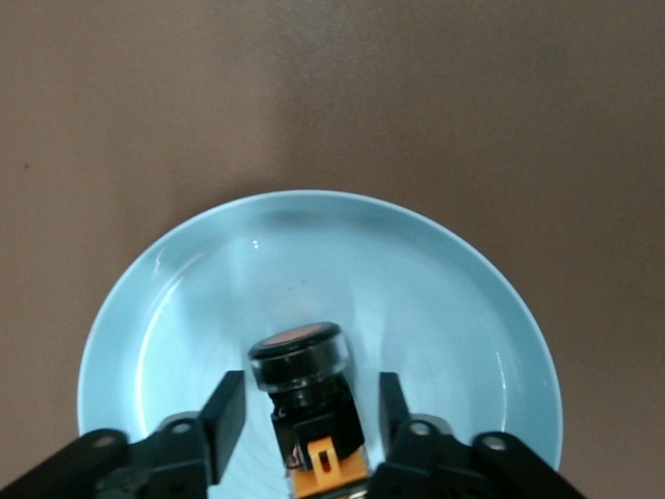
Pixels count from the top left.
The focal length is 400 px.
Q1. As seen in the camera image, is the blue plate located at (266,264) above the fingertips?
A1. Yes.

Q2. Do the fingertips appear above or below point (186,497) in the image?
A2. In the image, the fingertips are above point (186,497).

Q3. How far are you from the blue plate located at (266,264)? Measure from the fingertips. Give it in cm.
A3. I'd put it at 6.1 cm.

